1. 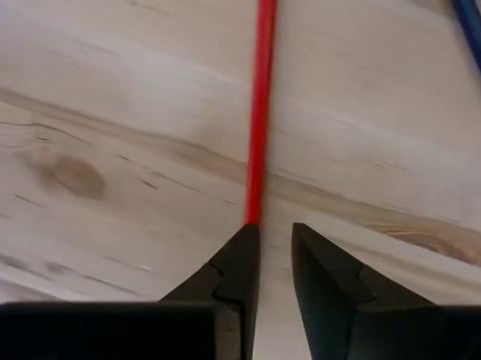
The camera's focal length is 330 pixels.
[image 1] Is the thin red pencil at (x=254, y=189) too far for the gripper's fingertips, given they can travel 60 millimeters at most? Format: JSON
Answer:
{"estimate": false}
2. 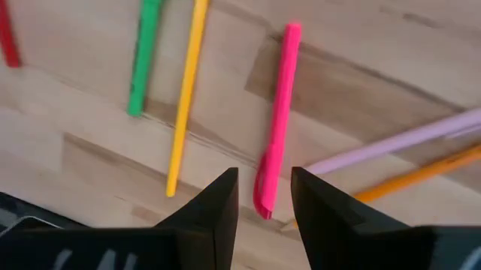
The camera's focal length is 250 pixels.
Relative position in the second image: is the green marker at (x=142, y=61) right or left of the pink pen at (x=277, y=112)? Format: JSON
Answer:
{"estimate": "left"}
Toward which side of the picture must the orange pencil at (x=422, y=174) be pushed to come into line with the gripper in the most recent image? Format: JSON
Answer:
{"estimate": "left"}
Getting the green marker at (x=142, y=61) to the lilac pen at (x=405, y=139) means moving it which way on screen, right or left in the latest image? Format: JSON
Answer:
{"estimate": "right"}
